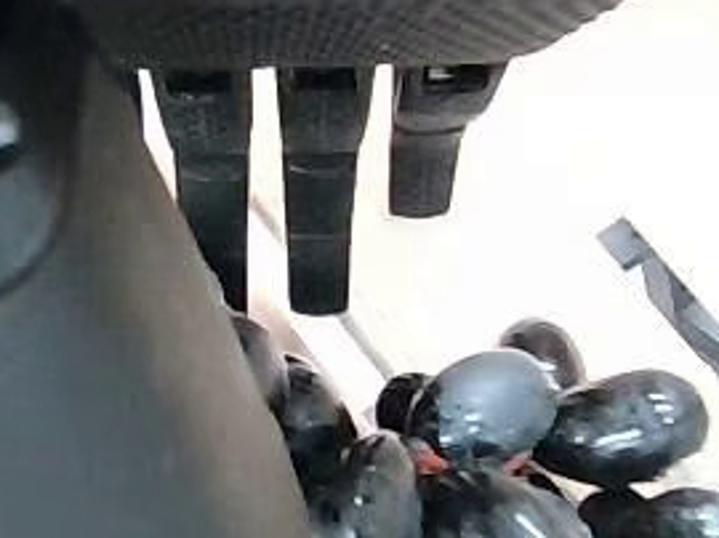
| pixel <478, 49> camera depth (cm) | 8.2 |
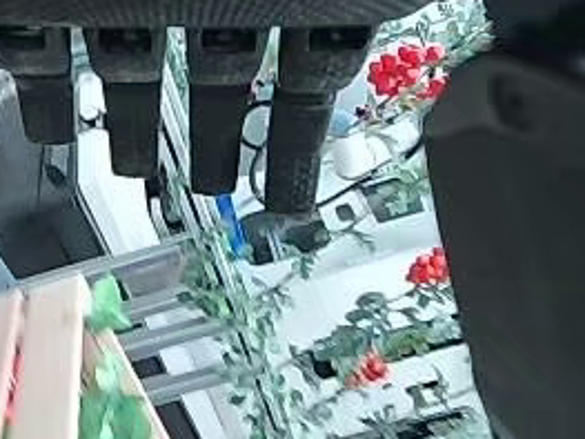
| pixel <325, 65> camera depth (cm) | 11.5 |
